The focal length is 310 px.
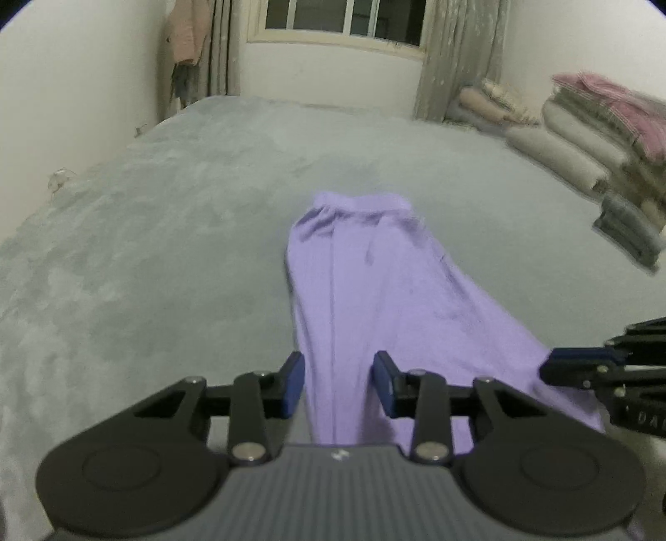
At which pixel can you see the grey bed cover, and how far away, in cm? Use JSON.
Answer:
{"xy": [166, 249], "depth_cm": 24.8}

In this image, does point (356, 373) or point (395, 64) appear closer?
point (356, 373)

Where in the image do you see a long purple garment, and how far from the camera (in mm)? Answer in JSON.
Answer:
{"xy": [374, 291], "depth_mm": 236}

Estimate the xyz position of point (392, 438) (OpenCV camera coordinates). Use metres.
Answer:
(0.026, 0.079, 0.147)

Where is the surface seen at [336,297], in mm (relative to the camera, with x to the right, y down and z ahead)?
(-4, 9, 227)

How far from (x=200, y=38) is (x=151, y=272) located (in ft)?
7.098

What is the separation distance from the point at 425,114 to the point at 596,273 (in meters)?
2.302

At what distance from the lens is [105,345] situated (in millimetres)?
159

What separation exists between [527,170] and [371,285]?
2.982 ft

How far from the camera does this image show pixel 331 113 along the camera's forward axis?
100.4cm

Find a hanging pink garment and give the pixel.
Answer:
(187, 37)

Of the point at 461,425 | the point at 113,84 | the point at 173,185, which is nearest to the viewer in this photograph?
the point at 461,425

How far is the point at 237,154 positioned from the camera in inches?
19.57

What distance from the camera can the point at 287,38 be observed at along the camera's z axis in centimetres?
178.7

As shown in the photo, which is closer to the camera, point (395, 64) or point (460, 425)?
point (460, 425)

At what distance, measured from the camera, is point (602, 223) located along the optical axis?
0.533 metres

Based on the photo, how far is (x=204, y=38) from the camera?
4.709 ft

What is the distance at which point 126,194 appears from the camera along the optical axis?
1.071ft

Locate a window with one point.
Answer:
(341, 21)

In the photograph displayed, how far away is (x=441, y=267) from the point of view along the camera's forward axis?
0.273 meters

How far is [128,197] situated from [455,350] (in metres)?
0.405
